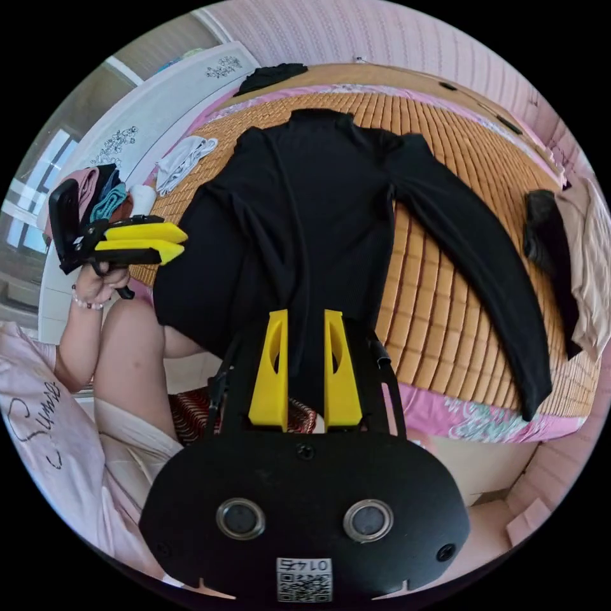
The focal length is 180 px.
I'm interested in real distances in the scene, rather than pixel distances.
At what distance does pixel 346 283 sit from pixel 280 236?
12.7cm

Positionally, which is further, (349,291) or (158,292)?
(158,292)

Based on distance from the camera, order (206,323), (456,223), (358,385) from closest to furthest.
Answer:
(358,385)
(456,223)
(206,323)

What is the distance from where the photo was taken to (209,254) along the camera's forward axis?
11.90 inches

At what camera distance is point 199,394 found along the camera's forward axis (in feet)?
1.49

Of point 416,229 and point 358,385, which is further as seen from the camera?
point 416,229

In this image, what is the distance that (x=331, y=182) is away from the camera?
0.875ft

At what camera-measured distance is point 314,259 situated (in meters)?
0.25

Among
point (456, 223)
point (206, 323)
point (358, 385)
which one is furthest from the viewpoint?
point (206, 323)

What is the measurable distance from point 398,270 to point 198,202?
0.46 meters

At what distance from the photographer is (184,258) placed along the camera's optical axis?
1.055 feet

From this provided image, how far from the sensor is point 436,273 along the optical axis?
0.21 metres

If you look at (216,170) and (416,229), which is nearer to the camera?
(416,229)

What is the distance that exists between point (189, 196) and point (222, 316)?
39.1 centimetres

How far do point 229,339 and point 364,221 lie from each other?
0.936 feet

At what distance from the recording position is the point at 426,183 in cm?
22.5

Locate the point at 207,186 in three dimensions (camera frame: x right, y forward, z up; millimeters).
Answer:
(-239, 327, 299)

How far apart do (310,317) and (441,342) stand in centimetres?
18.4

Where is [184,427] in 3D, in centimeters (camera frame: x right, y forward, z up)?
(-30.7, 33.1, -29.0)

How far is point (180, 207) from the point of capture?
1.258 ft

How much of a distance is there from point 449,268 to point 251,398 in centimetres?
28.8

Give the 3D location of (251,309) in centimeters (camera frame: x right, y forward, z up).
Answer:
(-8.5, 26.6, 0.4)

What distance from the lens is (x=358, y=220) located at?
0.807 feet
